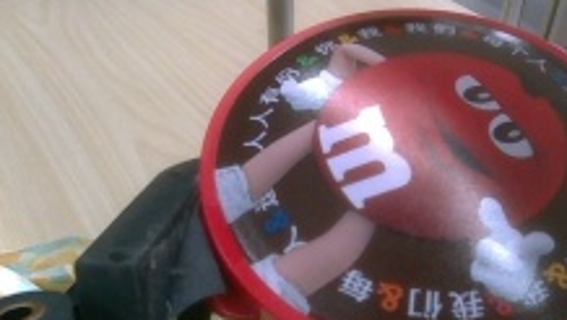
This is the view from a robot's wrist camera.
- depth of point (539,105)
Measure in m.
= 0.084
- How far does point (427,201) sit from the red lid @ (433,180)? Measure in m.
= 0.003
- how far past point (474,279) is point (19,279), depth-wise
Measure in m.
= 0.132
